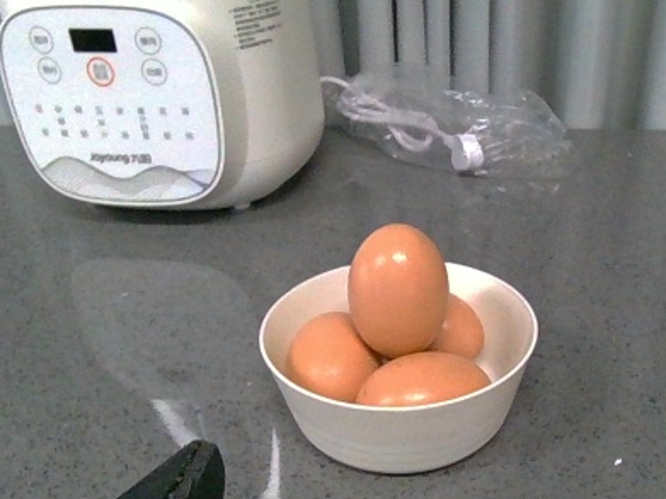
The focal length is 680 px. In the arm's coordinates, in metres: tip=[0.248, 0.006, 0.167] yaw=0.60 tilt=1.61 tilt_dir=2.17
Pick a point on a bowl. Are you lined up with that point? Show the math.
Bowl: at (396, 433)
Where the gripper would land, going straight down: below the picture
Offset right in the picture: about -0.024 m
Offset up in the picture: about 0.126 m
Picture right, in the arm's axes = (cos(yaw), sin(yaw)) = (cos(0.60), sin(0.60)) = (0.825, 0.565)
Picture up, in the arm's axes = (-sin(yaw), cos(yaw)) = (-0.565, 0.825)
Move = offset right * picture right + offset up * picture up = -0.024 * (0.825, 0.565) + 0.126 * (-0.565, 0.825) = (-0.091, 0.090) m
Target = tip + move = (0.248, 0.006) + (-0.091, 0.090) = (0.157, 0.096) m
Distance to move = sqrt((-0.091)^2 + 0.090^2) = 0.128 m
Lined up (within 0.02 m)? 0.128 >= 0.02, so no
